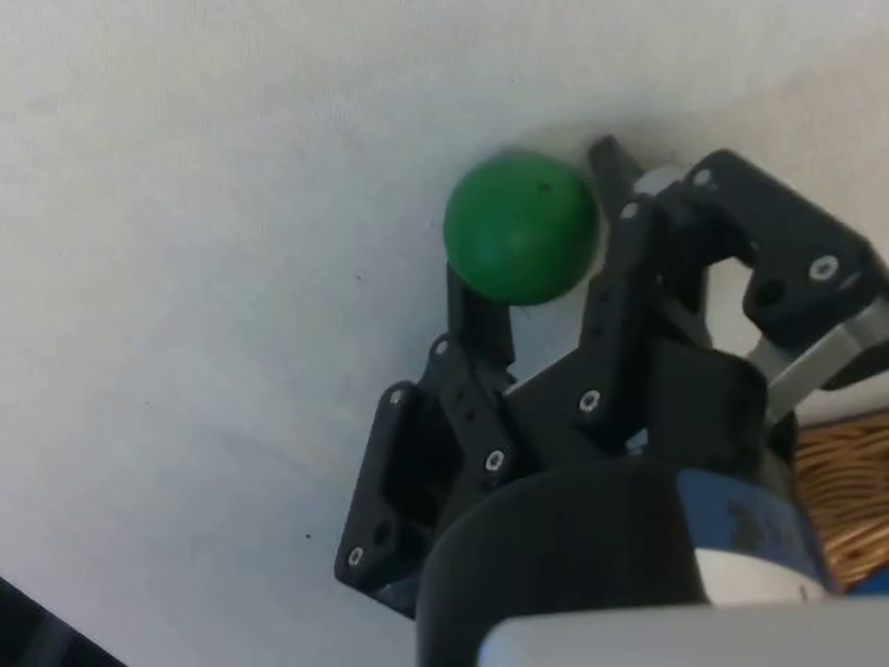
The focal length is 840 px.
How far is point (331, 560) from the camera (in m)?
0.398
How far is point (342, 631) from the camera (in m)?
0.442
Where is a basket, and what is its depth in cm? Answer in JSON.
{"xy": [838, 459], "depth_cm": 28.6}
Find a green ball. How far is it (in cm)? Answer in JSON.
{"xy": [517, 223], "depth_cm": 21.8}
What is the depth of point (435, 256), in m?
0.274
